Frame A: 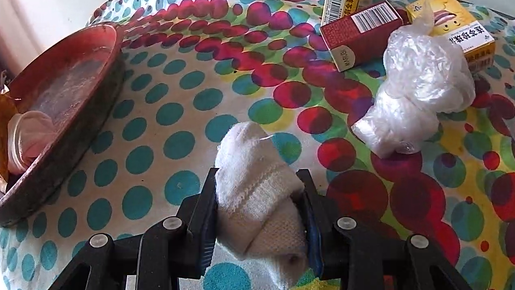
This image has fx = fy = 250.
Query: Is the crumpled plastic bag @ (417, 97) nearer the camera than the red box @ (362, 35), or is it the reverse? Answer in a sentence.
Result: The nearer one is the crumpled plastic bag.
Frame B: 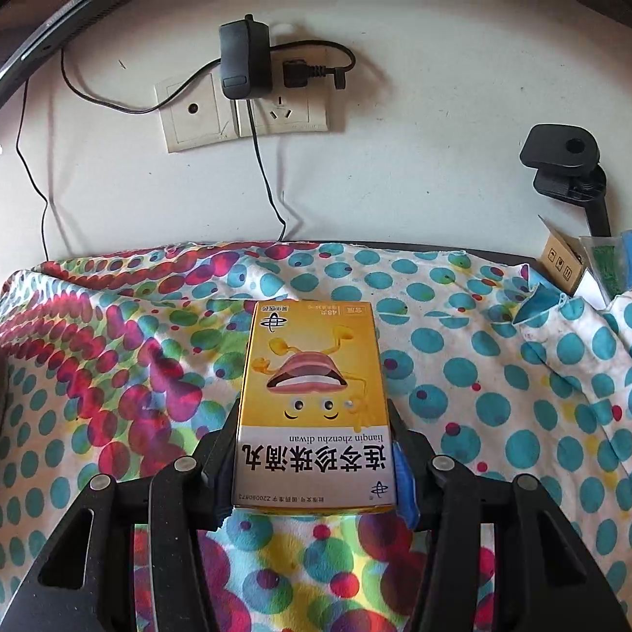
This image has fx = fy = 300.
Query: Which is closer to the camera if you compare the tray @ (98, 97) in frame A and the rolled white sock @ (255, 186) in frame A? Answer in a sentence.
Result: It's the rolled white sock.
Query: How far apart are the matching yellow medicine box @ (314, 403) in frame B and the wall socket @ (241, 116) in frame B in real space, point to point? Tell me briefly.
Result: Around 26.0 cm, point to point.
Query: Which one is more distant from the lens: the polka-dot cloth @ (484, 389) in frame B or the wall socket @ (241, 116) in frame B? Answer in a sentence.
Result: The wall socket is deeper.
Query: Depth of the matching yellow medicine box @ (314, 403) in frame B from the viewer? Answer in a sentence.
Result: Its depth is about 9.8 cm.
